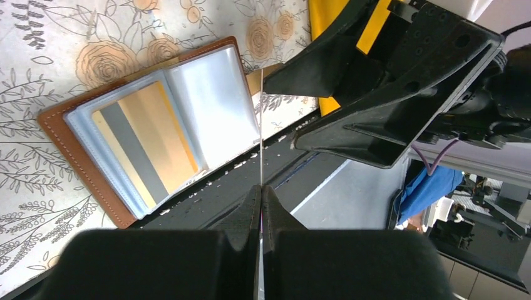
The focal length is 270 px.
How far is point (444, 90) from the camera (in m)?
0.16
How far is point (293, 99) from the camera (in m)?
0.34
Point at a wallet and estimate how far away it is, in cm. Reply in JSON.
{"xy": [85, 124], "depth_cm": 16.6}
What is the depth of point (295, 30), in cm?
30.6
